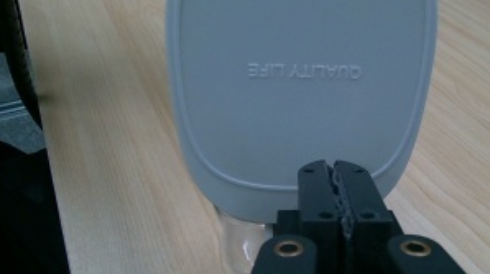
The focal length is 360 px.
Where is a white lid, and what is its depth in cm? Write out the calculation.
Position in the image: (301, 43)
Endpoints: (171, 95), (425, 95)
Size in the image = 425 - 171 = 254 px
Real size ~ 9.1 cm
Distance = focal length * real size / size in the image = 360 * 9.1 / 254 = 12.9 cm
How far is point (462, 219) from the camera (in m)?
0.25
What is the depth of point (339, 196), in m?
0.10
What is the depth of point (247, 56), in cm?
12.6
